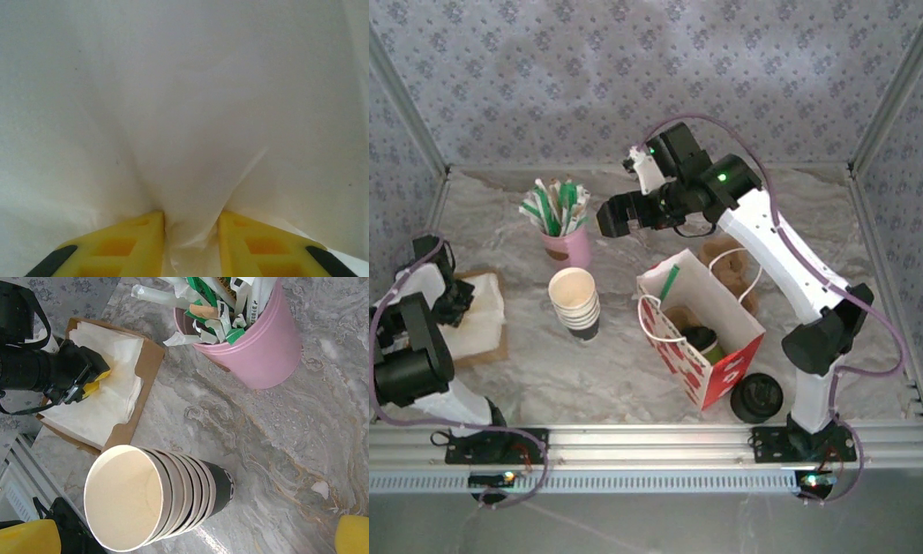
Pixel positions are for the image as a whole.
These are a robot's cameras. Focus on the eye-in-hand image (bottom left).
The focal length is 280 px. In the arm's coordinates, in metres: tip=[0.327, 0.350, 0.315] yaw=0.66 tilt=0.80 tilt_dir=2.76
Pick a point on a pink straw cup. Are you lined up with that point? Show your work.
Pink straw cup: pixel (251, 345)
Where the gripper would land if lowered straight down: (307, 499)
Offset right in the image ≈ -0.018 m
Offset up in the image ≈ 0.148 m
Image right, in the arm's axes = (cos(yaw), sin(yaw)) = (cos(0.66), sin(0.66)) = (0.790, 0.613)
Image up, in the arm's axes = (-sin(yaw), cos(yaw)) = (-0.613, 0.790)
Move = offset right × image right + offset up × image up = -0.018 × (0.790, 0.613) + 0.148 × (-0.613, 0.790) = (-0.105, 0.106) m
Goal = tip + move = (0.327, 0.350) + (-0.105, 0.106) = (0.222, 0.456) m
Distance to move = √((-0.105)² + 0.106²) = 0.149 m
Lined up (within 0.02 m)? 0.149 ≥ 0.02, so no
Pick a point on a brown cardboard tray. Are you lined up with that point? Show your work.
Brown cardboard tray: pixel (147, 370)
Where the gripper would land if lowered straight down: (307, 499)
Offset right in the image ≈ -0.223 m
Offset up in the image ≈ 0.209 m
Image right, in the arm's axes = (cos(yaw), sin(yaw)) = (cos(0.66), sin(0.66)) = (0.790, 0.613)
Image up, in the arm's axes = (-sin(yaw), cos(yaw)) = (-0.613, 0.790)
Move = offset right × image right + offset up × image up = -0.223 × (0.790, 0.613) + 0.209 × (-0.613, 0.790) = (-0.304, 0.028) m
Goal = tip + move = (0.327, 0.350) + (-0.304, 0.028) = (0.023, 0.378) m
Distance to move = √((-0.304)² + 0.028²) = 0.305 m
Lined up (within 0.02 m)? 0.305 ≥ 0.02, so no
